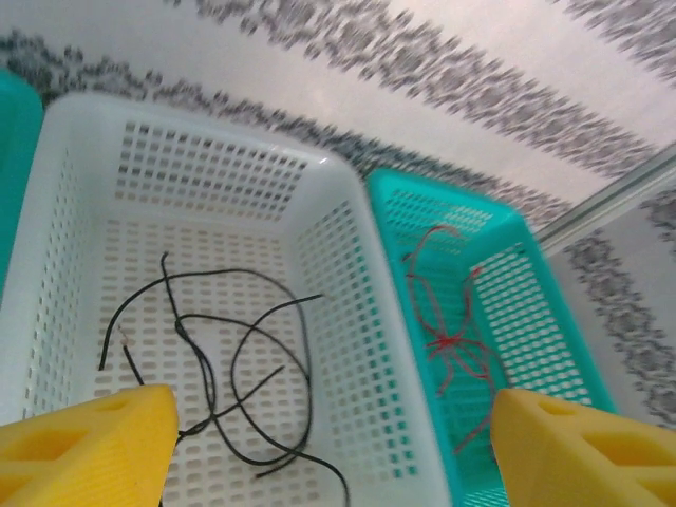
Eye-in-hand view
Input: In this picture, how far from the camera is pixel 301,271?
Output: About 17.1 in from the camera.
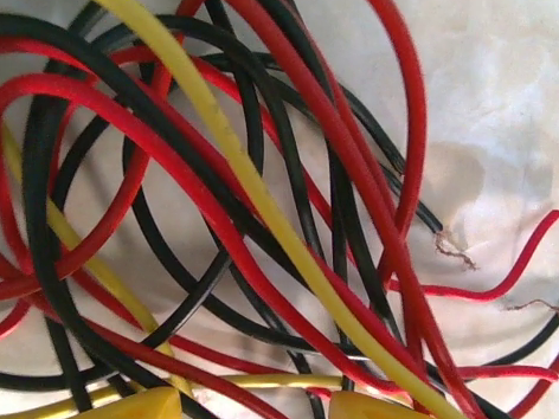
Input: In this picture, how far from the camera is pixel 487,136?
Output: About 5.3 in from the camera.
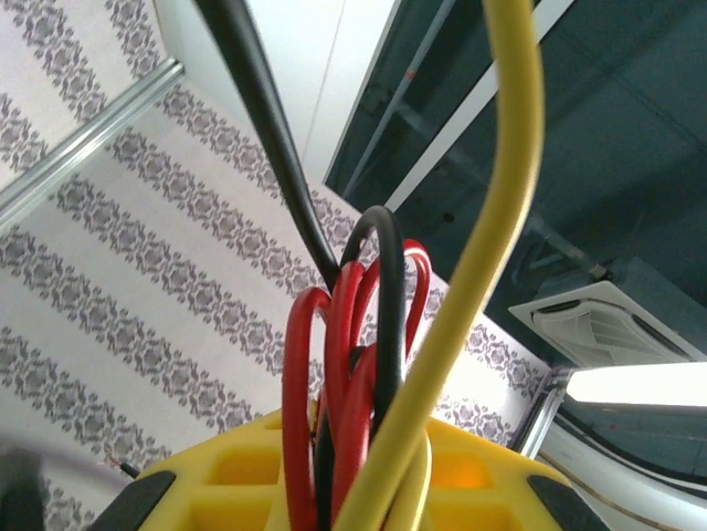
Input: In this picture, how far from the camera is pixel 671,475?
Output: About 142.5 in from the camera.
